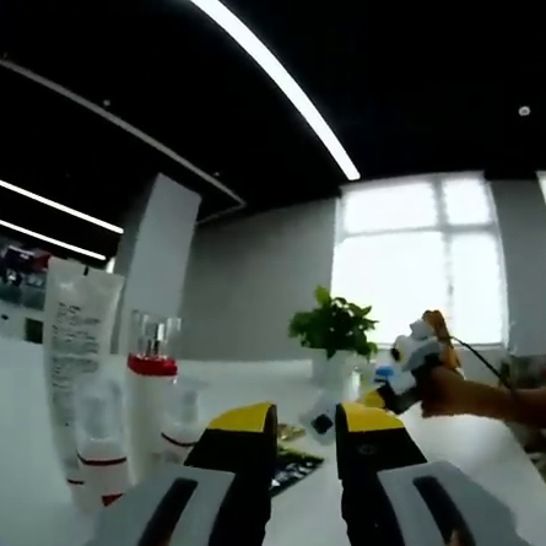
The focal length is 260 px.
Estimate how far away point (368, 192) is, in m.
2.779
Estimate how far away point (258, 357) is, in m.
2.844
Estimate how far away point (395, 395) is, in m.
0.298
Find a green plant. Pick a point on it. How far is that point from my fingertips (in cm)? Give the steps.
Where the fingertips would meet: pixel (295, 385), depth ≈ 12.4 cm
Green plant: pixel (338, 325), depth ≈ 97.1 cm
Ahead = object depth - fingertip depth = 97.1 - 12.4 = 84.7 cm
Right of the fingertips ≈ 14.6 cm
Down from the fingertips ≈ 10.4 cm
Total distance = √(ahead² + right² + down²) = √(84.7² + 14.6² + 10.4²) = 86.6 cm
